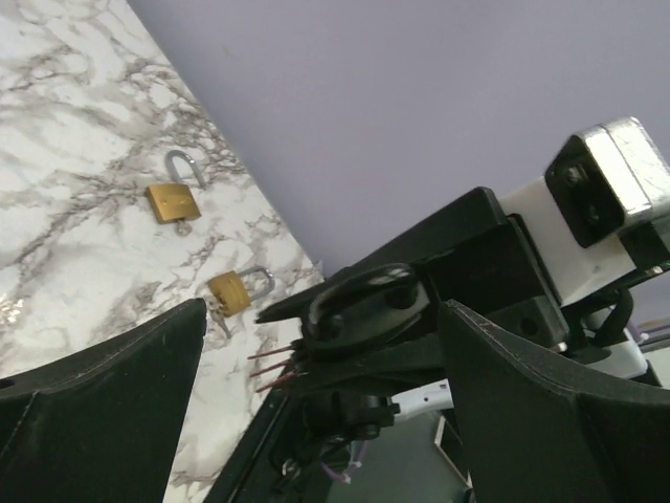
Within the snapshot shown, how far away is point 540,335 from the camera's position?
0.17m

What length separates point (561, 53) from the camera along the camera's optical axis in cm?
55.3

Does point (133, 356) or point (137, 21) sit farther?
point (137, 21)

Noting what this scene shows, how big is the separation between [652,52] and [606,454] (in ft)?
2.17

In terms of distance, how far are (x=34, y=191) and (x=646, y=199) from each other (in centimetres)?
50.8

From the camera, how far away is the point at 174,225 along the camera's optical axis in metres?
0.55

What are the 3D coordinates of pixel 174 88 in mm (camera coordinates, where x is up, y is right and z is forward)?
(273, -266, 663)

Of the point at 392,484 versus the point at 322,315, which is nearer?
the point at 322,315

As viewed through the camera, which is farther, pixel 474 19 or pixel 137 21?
pixel 137 21

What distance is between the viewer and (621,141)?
0.15 m

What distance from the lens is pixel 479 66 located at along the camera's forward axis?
1.938 feet

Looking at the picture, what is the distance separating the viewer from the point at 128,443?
95 mm

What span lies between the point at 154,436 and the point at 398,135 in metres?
0.63

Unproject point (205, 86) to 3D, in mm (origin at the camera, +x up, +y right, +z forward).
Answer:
(307, -238, 735)

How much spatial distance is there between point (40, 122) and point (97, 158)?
0.07 metres

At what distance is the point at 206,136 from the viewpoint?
68.2cm

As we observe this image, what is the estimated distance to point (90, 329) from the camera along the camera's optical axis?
16.13 inches

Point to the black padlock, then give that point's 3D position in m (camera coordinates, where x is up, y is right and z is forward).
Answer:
[361, 304], at (-0.020, 0.010, 0.169)
